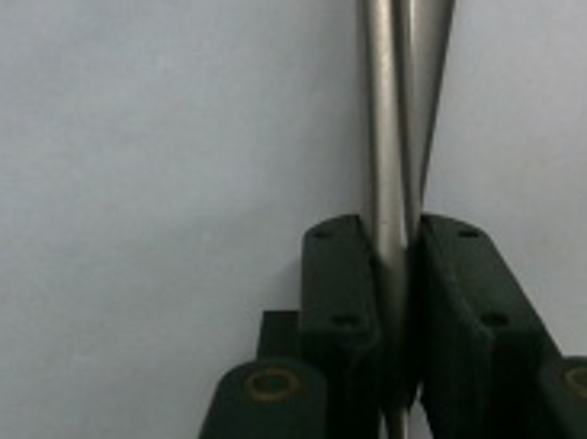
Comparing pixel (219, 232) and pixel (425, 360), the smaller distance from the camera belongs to pixel (425, 360).
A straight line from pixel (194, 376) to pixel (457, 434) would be 49 mm long.
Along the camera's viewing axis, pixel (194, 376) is 107 mm out.
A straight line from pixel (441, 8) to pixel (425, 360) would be 52 mm long.
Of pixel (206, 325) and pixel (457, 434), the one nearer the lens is pixel (457, 434).
